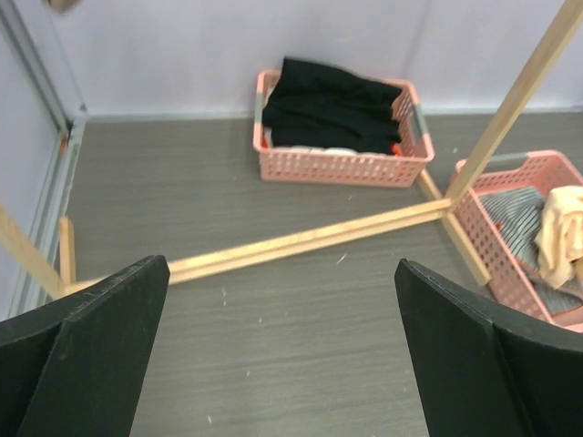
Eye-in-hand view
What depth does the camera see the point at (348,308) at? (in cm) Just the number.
57.2
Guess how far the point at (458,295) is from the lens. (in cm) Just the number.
10.3
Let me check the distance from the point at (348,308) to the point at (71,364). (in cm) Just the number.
51.6
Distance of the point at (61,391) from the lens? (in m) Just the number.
0.078
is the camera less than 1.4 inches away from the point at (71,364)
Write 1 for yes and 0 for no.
0
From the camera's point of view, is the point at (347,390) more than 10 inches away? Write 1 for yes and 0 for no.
1
